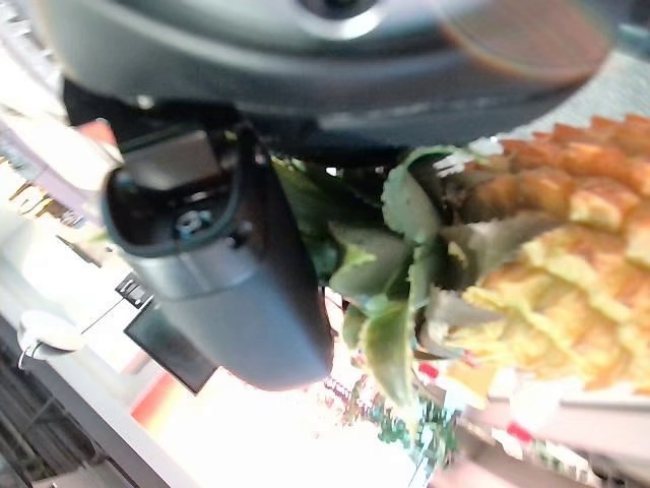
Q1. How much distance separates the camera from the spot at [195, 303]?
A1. 2.4 inches

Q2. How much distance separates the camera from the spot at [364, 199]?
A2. 3.6 inches

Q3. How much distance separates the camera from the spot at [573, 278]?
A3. 3.1 inches

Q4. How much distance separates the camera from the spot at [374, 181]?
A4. 3.7 inches

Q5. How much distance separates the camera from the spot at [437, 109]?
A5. 2.0 inches

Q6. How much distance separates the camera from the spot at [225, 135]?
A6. 2.1 inches

